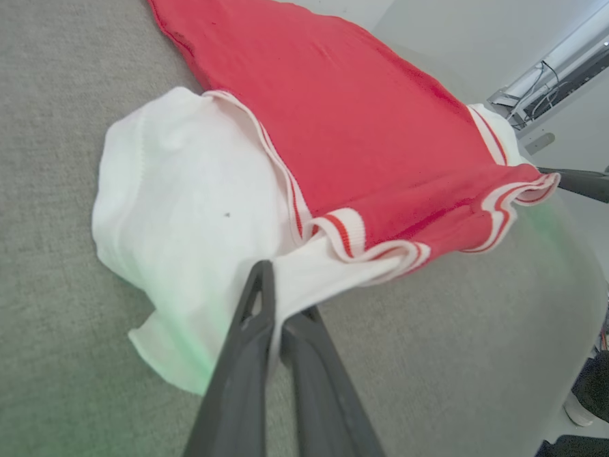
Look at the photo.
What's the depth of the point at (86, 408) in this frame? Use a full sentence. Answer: Along the camera's viewing axis, the point at (86, 408) is 4.7 inches out.
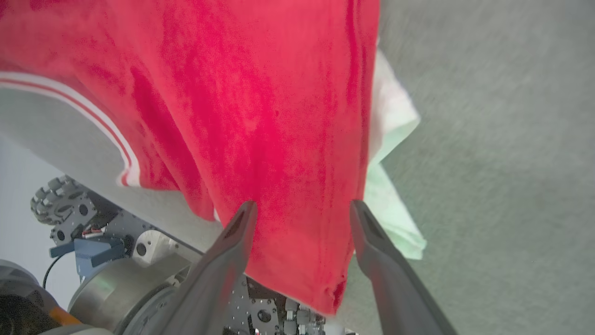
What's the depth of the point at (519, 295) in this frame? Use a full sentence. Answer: Along the camera's viewing axis, the point at (519, 295) is 5.6 inches out.
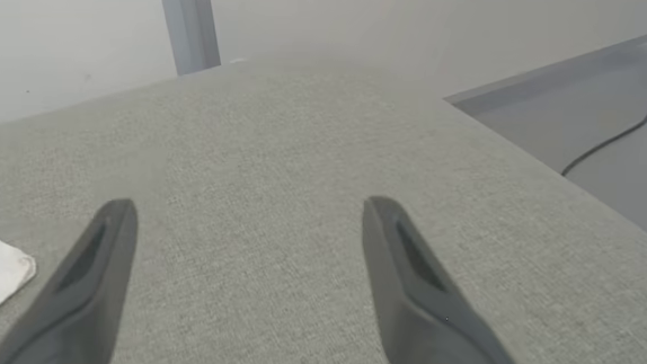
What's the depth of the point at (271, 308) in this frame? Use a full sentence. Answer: Along the camera's viewing axis, the point at (271, 308) is 10.4 inches out.
